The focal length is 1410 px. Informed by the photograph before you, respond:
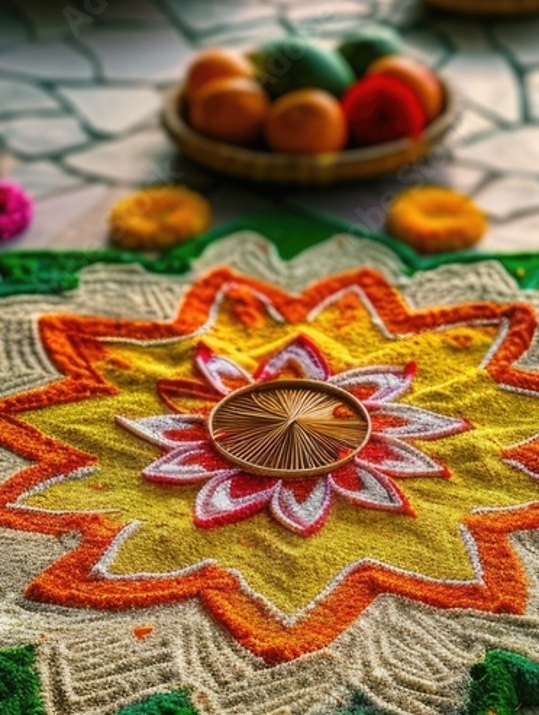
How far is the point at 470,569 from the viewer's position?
2431 mm

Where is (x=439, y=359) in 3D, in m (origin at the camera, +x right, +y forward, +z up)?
(0.36, 2.96, 0.00)

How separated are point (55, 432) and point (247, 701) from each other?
77 cm

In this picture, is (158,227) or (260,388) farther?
(158,227)

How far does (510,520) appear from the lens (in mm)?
2523

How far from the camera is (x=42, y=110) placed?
409 cm

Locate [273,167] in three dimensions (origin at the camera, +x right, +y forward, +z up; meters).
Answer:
(0.01, 3.47, 0.47)

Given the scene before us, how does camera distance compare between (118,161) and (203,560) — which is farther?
(118,161)

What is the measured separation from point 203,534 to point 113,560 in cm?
16

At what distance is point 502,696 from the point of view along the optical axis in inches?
86.3

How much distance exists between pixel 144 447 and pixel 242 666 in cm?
58

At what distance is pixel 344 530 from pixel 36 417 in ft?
2.24

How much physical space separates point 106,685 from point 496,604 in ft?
2.12

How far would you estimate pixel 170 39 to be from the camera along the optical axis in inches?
176

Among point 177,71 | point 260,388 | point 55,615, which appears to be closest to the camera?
point 55,615

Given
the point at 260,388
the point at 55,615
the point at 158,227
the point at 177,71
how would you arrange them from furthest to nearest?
the point at 177,71 > the point at 158,227 > the point at 260,388 > the point at 55,615

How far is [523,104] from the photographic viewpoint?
4.03 metres

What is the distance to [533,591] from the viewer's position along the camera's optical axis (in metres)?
2.39

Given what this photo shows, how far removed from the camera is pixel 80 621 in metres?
2.36

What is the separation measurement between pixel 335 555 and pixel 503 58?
2.31m

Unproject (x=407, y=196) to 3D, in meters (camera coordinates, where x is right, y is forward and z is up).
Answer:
(0.35, 3.50, 0.40)

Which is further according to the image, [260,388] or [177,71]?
[177,71]

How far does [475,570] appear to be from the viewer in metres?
2.43
